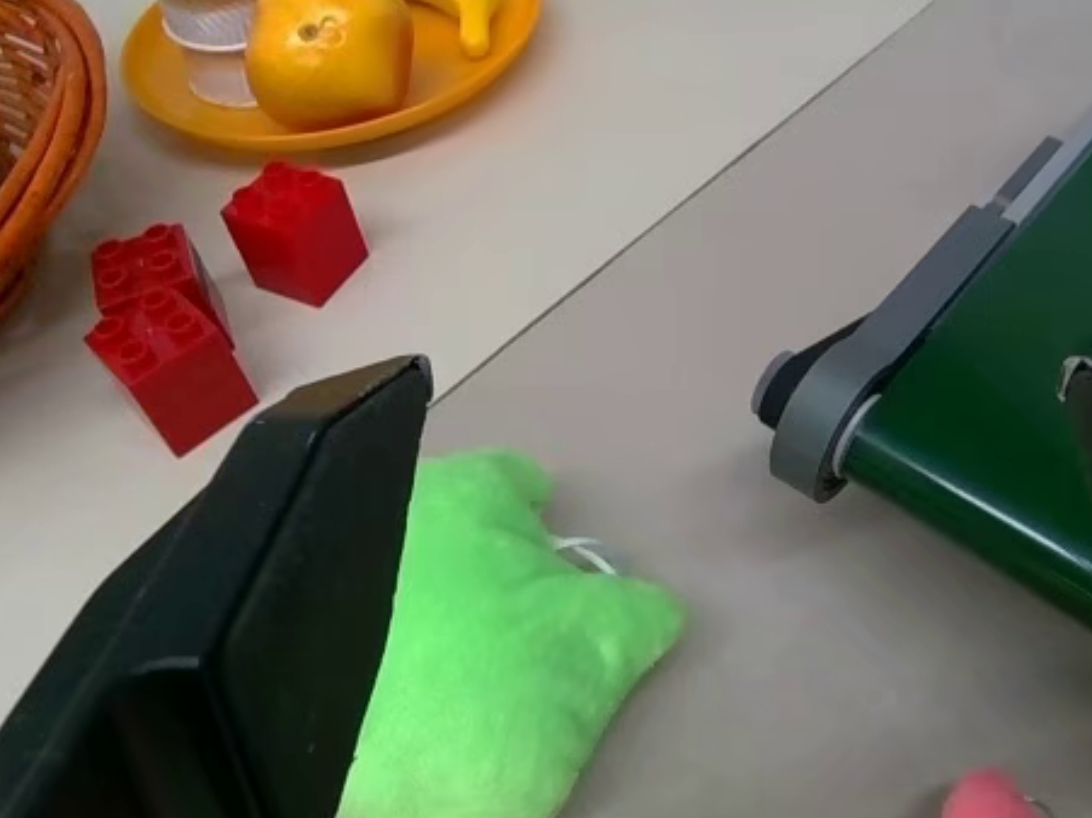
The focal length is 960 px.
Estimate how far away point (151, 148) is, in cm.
40.8
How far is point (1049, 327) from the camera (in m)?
0.233
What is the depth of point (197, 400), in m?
0.293
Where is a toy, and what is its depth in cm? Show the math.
Pixel: (289, 219)
Endpoints: (266, 169), (330, 296)
Size in pixels = √((330 - 266)² + (296 - 169)²) = 142 px
True size ≈ 4.9 cm
Distance = focal length · true size / size in pixels = 960 · 4.9 / 142 = 33.1 cm
